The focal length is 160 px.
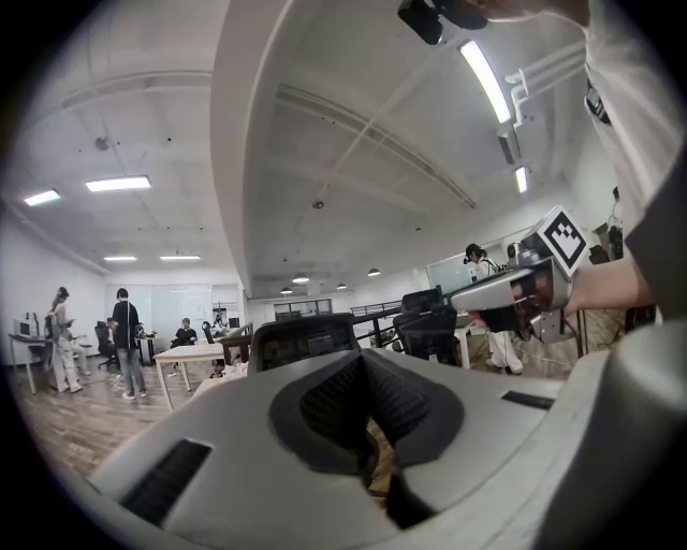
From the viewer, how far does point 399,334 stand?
1.201 meters

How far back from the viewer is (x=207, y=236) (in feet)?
11.960

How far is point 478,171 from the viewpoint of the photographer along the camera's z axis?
2637mm

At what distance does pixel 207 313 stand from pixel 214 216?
8.799 ft

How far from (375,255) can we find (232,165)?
5.596 meters

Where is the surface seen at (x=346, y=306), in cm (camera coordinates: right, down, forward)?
(-19.5, 127.3, 582.5)

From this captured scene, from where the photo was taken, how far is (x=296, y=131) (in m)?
1.729

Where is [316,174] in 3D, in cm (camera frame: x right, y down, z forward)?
(-62.5, -171.9, 256.8)

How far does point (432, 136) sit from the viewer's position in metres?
1.921

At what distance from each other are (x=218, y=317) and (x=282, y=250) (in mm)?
2901

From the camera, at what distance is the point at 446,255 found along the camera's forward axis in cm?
463.5

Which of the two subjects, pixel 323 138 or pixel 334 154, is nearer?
pixel 323 138

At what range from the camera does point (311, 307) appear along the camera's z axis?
19.568ft

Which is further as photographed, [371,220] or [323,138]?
[371,220]

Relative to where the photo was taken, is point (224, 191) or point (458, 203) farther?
point (458, 203)

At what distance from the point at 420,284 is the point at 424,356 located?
443.2 centimetres

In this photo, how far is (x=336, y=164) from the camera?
2.244 meters

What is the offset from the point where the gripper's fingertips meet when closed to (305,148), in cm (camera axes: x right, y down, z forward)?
(-69.9, -190.0, 192.1)

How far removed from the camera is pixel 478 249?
5.178 ft

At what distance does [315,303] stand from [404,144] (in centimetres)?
553.1

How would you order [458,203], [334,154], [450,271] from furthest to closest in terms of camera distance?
[450,271] → [458,203] → [334,154]

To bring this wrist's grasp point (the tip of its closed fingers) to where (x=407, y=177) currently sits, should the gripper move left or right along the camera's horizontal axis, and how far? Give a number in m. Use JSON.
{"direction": "right", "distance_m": 1.125}

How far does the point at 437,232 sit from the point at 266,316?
6.622 metres

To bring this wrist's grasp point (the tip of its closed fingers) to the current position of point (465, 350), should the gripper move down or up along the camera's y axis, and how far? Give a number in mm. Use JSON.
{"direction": "down", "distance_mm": 682}

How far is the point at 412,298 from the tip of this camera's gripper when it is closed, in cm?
119.5

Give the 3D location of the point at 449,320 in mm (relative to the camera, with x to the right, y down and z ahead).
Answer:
(749, 375, 1107)

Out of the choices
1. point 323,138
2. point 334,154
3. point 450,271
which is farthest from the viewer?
point 450,271
